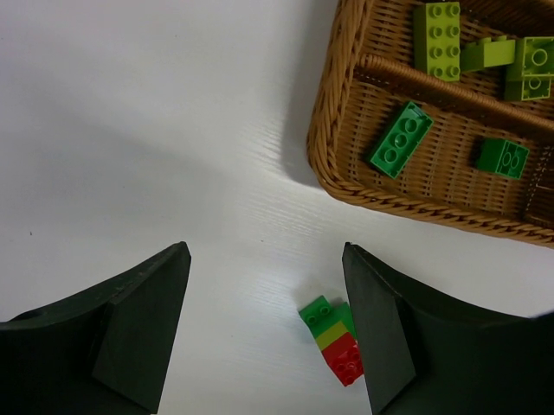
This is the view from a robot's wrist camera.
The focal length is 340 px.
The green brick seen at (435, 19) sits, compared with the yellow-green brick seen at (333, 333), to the right in the photo.
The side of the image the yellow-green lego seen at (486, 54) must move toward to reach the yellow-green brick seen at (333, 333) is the left.
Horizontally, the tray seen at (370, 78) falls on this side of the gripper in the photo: right
